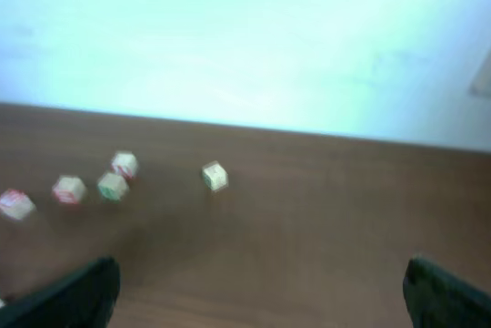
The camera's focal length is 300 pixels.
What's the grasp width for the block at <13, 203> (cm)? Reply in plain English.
About 5 cm, judging by the image.
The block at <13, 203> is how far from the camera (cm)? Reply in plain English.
45 cm, roughly.
